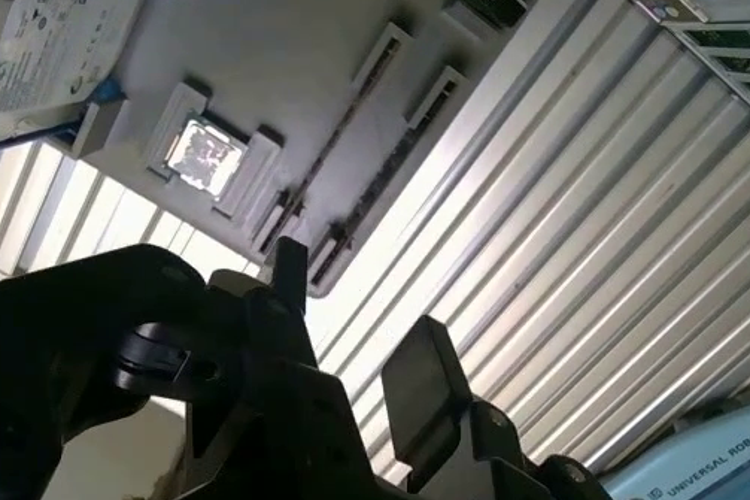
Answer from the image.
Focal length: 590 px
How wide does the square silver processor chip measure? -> 35 millimetres
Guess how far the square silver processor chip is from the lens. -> 328 millimetres
